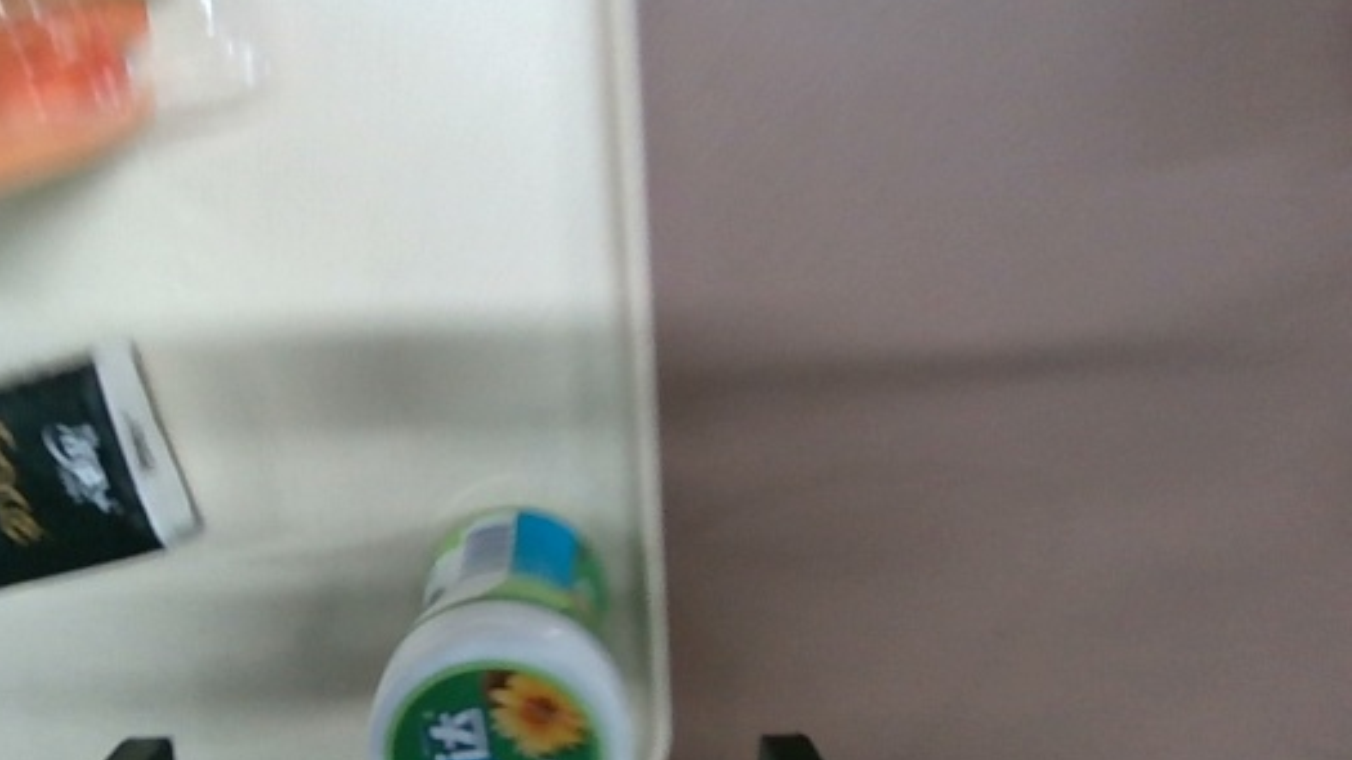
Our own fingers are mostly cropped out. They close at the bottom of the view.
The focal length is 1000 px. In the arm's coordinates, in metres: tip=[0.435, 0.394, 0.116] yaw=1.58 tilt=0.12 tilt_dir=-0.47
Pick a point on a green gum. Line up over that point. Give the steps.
Green gum: pixel (495, 748)
Going straight down, the gripper lands at: (507, 604)
Error right in the picture ≈ -0.001 m
Error up in the picture ≈ -0.027 m
Picture right, in the arm's axes = (cos(yaw), sin(yaw)) = (cos(1.58), sin(1.58)) = (-0.009, 1.000)
Picture up, in the arm's axes = (-sin(yaw), cos(yaw)) = (-1.000, -0.009)
Move = error right × picture right + error up × picture up = -0.001 × (-0.009, 1.000) + (-0.027) × (-1.000, -0.009) = (0.027, -0.001) m
Goal = tip + move = (0.435, 0.394) + (0.027, -0.001) = (0.462, 0.393) m
Distance to move = √(0.027² + (-0.001)²) = 0.027 m
Lined up before the move (within 0.02 m)? 0.027 ≥ 0.02, so no
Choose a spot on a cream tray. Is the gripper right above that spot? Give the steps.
Cream tray: pixel (348, 124)
Going straight down, the gripper lands at: (507, 604)
Error right in the picture ≈ -0.043 m
Error up in the picture ≈ 0.099 m
Picture right, in the arm's axes = (cos(yaw), sin(yaw)) = (cos(1.58), sin(1.58)) = (-0.009, 1.000)
Picture up, in the arm's axes = (-sin(yaw), cos(yaw)) = (-1.000, -0.009)
Move = error right × picture right + error up × picture up = -0.043 × (-0.009, 1.000) + 0.099 × (-1.000, -0.009) = (-0.099, -0.044) m
Goal = tip + move = (0.435, 0.394) + (-0.099, -0.044) = (0.336, 0.350) m
Distance to move = √((-0.099)² + (-0.044)²) = 0.108 m
Lined up (within 0.02 m)? 0.108 ≥ 0.02, so no
